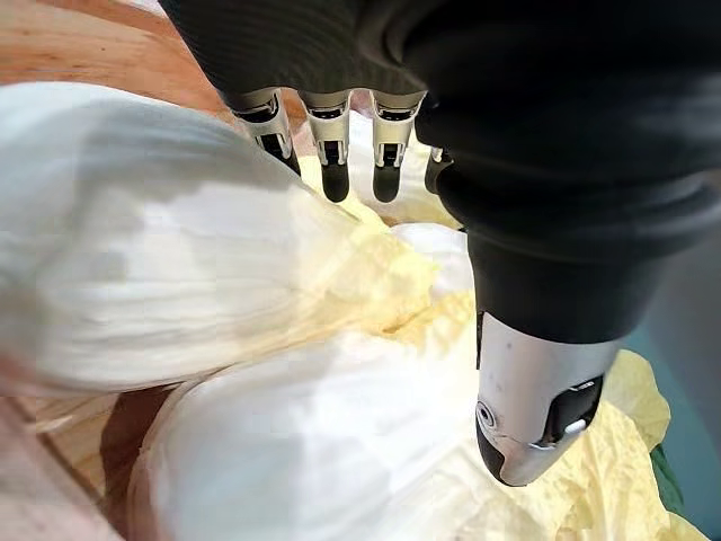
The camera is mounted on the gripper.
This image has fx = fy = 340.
When the point at [624, 312] and the point at [525, 443] are compared by camera distance, the farther is the point at [525, 443].
From the point at [116, 136] to the point at [486, 240] it is thirteen centimetres.
The point at [486, 240] has a depth from the camera of seven centimetres.
The depth gap between the point at [551, 222] and the farther point at [116, 136] is seven centimetres.
Of the two, the point at [184, 28] and the point at [51, 491], the farther is the point at [51, 491].
